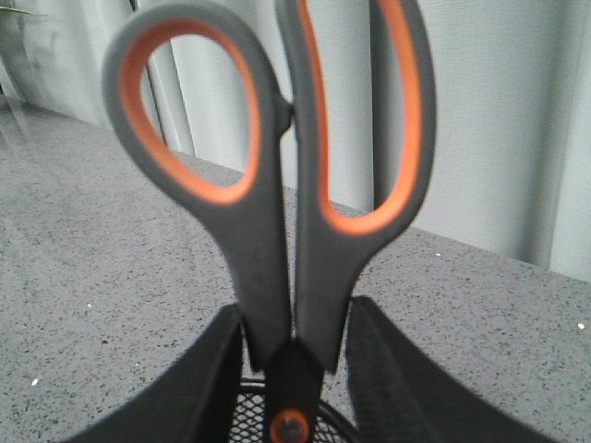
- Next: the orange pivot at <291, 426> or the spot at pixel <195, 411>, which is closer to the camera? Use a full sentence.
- For the orange pivot at <291, 426> versus the spot at pixel <195, 411>, closer to the camera is the spot at pixel <195, 411>.
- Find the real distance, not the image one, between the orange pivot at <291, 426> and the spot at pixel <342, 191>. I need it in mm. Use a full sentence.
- In the real scene, the orange pivot at <291, 426> and the spot at pixel <342, 191> are separated by 357 millimeters, point to point.
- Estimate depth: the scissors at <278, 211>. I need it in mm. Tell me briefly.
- The scissors at <278, 211> sit 94 millimeters from the camera.
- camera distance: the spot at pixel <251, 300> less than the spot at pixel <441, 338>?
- yes
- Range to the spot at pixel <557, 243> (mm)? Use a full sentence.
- Relative to the camera, the spot at pixel <557, 243> sits at a depth of 350 millimeters.
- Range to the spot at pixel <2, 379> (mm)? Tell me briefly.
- The spot at pixel <2, 379> sits 285 millimeters from the camera.
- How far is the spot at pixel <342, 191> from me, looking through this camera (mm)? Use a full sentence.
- The z-distance from the camera to the spot at pixel <342, 191> is 458 millimeters.
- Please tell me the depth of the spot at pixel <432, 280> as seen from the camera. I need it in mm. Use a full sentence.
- By my estimate, the spot at pixel <432, 280> is 345 millimeters from the camera.
